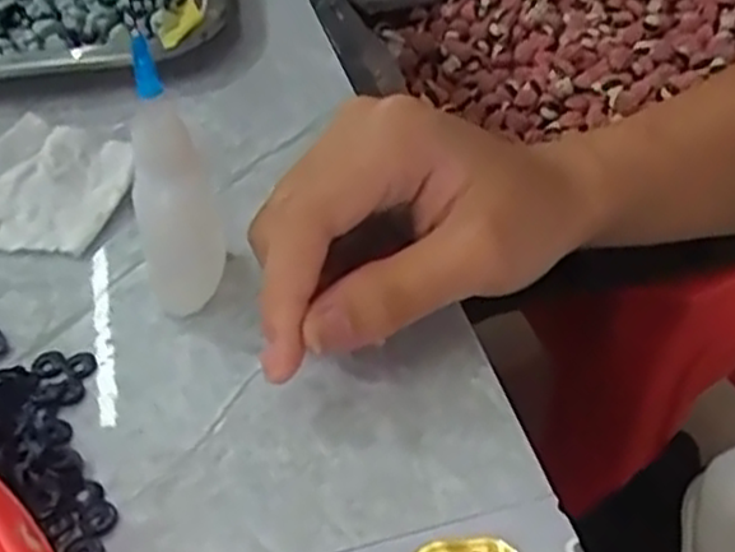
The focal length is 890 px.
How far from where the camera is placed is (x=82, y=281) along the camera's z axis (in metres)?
0.288

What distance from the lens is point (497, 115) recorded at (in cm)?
76.4

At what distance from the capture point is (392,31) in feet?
2.776

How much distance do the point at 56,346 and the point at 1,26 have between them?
0.186 meters

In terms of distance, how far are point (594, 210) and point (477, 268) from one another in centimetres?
6.1

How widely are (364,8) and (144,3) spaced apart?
45.3 cm

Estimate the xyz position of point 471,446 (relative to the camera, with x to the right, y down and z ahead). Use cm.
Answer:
(2.8, 4.7, 24.3)

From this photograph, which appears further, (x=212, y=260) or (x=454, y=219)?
(x=212, y=260)

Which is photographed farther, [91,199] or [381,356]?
[91,199]

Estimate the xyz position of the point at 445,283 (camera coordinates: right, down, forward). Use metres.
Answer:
(0.021, 0.002, 0.245)

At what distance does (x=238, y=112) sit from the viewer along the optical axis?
0.357 meters

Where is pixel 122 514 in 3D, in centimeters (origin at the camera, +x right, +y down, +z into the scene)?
(-6.2, 6.1, 22.7)

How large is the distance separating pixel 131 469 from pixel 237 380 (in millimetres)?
39

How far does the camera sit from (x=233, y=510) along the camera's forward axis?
0.229m

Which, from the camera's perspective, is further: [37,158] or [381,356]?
[37,158]

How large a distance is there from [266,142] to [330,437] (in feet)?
0.458

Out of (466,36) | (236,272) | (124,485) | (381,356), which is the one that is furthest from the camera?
(466,36)

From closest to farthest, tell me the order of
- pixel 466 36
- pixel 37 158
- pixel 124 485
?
pixel 124 485 → pixel 37 158 → pixel 466 36

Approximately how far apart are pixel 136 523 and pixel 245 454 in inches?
1.28

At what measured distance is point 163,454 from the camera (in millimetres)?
241

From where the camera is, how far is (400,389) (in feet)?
0.836

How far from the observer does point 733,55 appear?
785mm

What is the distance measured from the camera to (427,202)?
0.817ft
